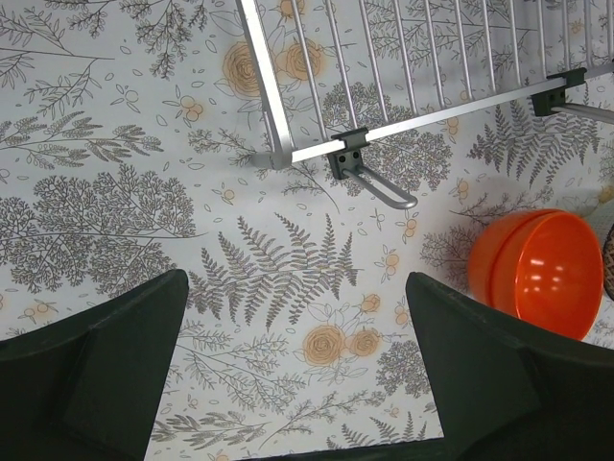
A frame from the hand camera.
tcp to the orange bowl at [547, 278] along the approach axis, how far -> 4.2 inches ahead.
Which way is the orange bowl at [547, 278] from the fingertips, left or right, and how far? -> From here, 9.0 inches right.
